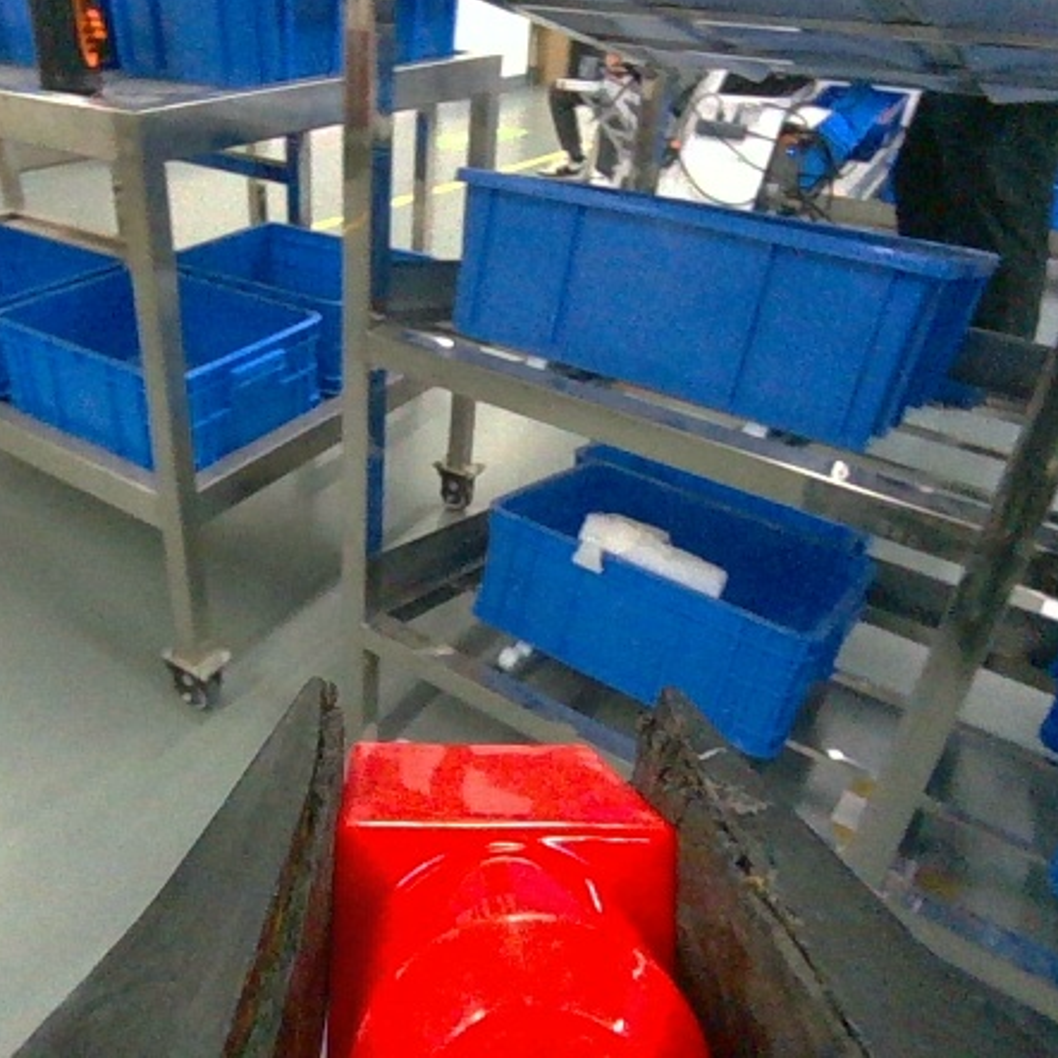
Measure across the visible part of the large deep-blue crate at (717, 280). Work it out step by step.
Real size ≈ 18.0 cm
Opposite edges: (696, 401), (730, 210)
Size in the image = √((730 - 696)² + (401 - 210)²) = 194 px
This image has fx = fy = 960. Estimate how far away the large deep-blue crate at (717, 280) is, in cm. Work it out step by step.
Depth = focal length · real size / size in the image = 960 · 18.0 / 194 = 89.1 cm
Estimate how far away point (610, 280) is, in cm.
94.8
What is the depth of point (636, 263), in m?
0.925
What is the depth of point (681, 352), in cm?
92.6
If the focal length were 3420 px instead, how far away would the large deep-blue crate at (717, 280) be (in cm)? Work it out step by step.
Depth = focal length · real size / size in the image = 3420 · 18.0 / 194 = 317.3 cm
